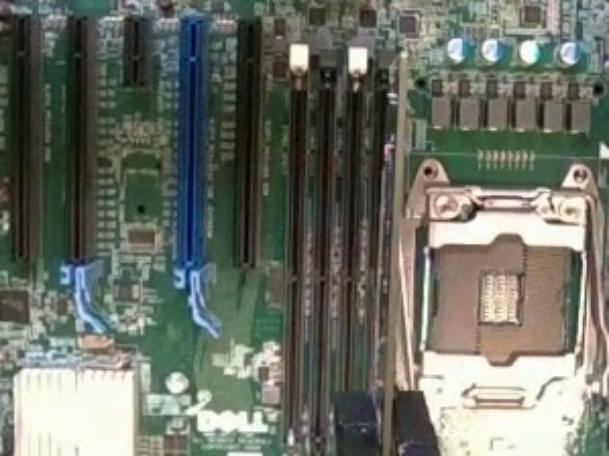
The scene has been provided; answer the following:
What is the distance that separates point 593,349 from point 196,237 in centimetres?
15.5

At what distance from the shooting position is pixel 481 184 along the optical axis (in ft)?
0.974

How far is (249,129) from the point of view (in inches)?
11.28

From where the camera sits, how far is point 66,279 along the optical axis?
0.936 feet

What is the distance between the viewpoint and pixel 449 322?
0.301m

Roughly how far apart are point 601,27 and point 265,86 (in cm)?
12.6

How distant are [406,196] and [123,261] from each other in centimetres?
10.8

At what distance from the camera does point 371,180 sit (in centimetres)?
29.5

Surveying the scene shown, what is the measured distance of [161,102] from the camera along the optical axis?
294 mm

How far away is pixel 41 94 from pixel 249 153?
3.12 inches

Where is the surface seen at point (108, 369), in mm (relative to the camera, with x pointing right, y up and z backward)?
(-72, -52, -300)

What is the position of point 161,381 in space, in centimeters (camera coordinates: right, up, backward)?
(-5.4, -5.8, -30.6)

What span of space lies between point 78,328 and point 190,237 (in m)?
0.056

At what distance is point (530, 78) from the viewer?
29.3 cm

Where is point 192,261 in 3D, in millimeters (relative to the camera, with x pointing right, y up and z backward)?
(-41, -12, -292)

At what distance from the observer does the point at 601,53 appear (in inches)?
11.53

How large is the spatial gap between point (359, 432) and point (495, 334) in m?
0.178

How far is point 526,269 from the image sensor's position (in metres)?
0.299
